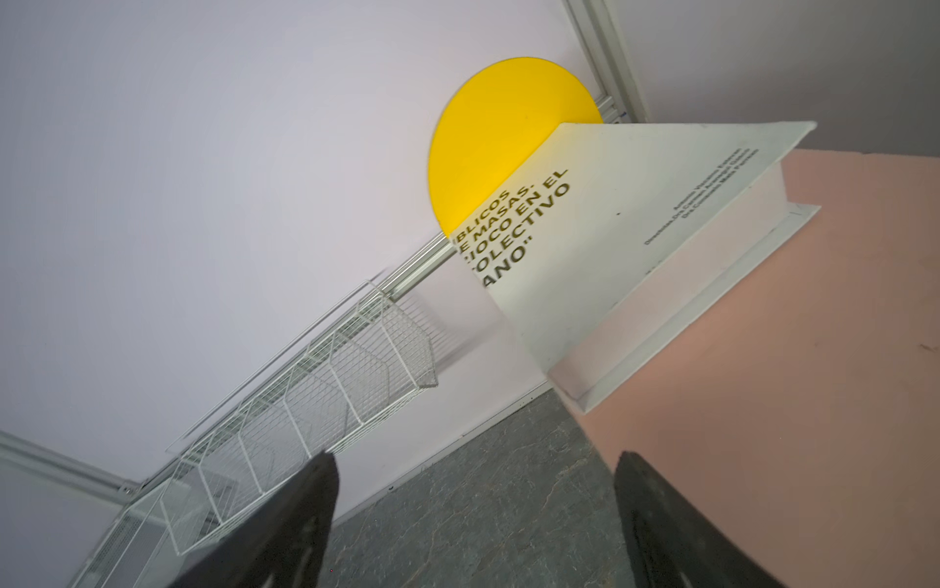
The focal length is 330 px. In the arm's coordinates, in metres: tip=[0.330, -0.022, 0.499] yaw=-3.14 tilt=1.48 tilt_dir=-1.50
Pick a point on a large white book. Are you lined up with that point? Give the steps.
Large white book: at (636, 214)
Where the gripper would land if lowered vertically: (594, 567)
Offset right in the picture ≈ 0.088 m
Offset up in the picture ≈ 0.122 m
Picture right, in the arm's axes = (cos(yaw), sin(yaw)) = (cos(-3.14), sin(-3.14)) = (-1.000, -0.002)
Picture up, in the arm's axes = (-sin(yaw), cos(yaw)) = (0.002, -1.000)
Move = offset right * picture right + offset up * picture up = 0.088 * (-1.000, -0.002) + 0.122 * (0.002, -1.000) = (-0.088, -0.122) m
Goal = tip + move = (0.330, -0.022) + (-0.088, -0.122) = (0.242, -0.144) m
Length of the move = sqrt((-0.088)^2 + (-0.122)^2) = 0.150 m
Lined up (within 0.02 m)? 0.150 >= 0.02, so no
